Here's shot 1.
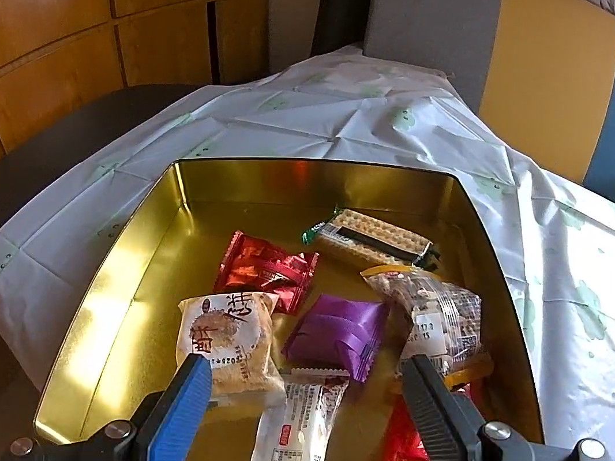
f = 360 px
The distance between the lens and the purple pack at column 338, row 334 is 0.20 meters.
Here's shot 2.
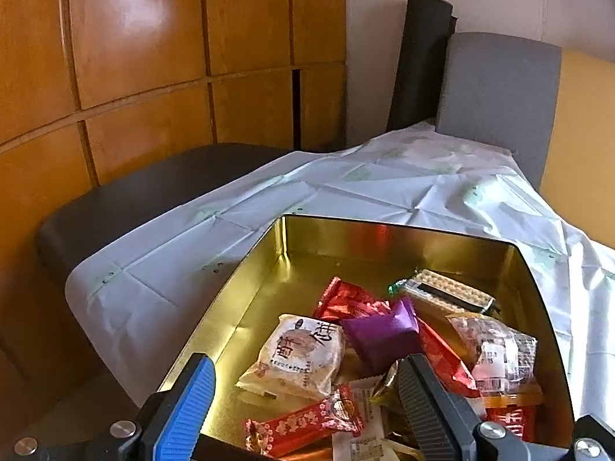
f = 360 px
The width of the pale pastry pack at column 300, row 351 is 0.06 meters.
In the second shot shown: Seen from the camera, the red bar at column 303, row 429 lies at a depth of 0.21 meters.
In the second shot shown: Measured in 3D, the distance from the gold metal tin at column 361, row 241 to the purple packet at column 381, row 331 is 0.15 meters.
